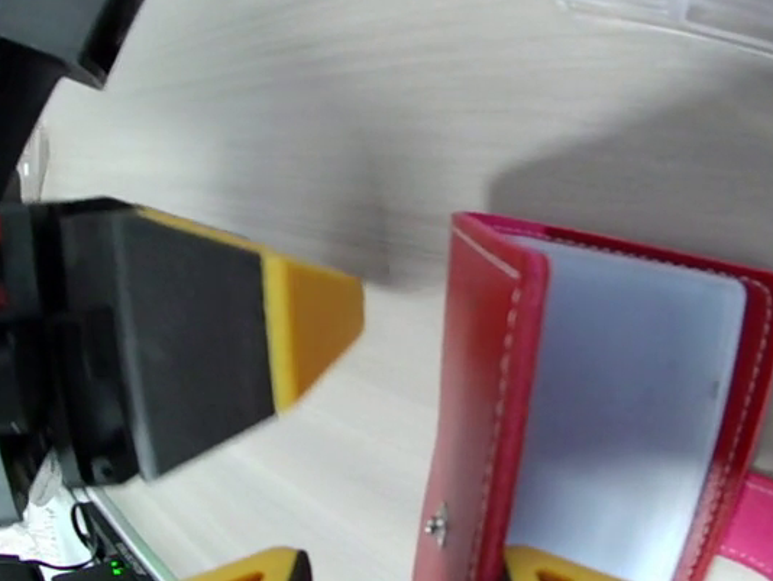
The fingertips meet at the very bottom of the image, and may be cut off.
the card holder at x=615, y=406 forward distance from tips along the tool axis: 3.2 cm
the card holder at x=615, y=406 left/right of gripper: right
the card holder at x=615, y=406 above/below tool axis (wrist cam): up: 0.9 cm
